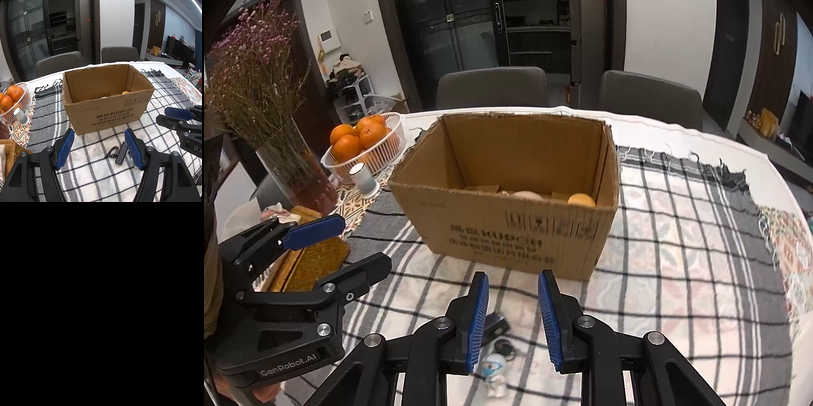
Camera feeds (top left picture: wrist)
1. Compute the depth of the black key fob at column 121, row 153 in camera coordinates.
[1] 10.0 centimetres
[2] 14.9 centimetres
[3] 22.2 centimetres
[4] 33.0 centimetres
3
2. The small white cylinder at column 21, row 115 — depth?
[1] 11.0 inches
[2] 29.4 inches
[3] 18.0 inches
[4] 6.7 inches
1
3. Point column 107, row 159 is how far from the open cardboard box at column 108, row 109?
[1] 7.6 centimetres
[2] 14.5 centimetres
2
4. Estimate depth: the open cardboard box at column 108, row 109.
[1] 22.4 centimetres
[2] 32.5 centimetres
1
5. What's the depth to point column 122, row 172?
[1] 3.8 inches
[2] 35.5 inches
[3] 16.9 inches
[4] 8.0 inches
4
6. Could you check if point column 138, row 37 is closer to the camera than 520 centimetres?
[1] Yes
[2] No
1
